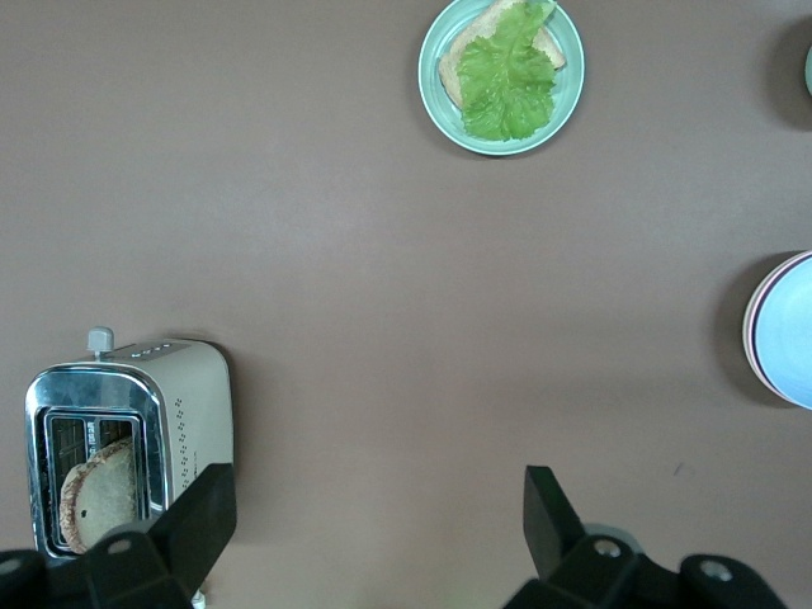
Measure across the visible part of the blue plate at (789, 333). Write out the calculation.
Actual span ≈ 15.3 cm
Edges: (777, 267), (777, 395)
Apparent span = 395 − 267 = 128 px
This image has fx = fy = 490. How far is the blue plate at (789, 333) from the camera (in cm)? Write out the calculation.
Depth = focal length × actual span ÷ apparent span = 490 × 15.3 ÷ 128 = 58.6 cm
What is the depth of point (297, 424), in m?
0.66
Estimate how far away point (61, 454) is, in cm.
52.7
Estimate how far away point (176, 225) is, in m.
0.65
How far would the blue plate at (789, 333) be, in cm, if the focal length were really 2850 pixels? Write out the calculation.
Depth = focal length × actual span ÷ apparent span = 2850 × 15.3 ÷ 128 = 340.7 cm
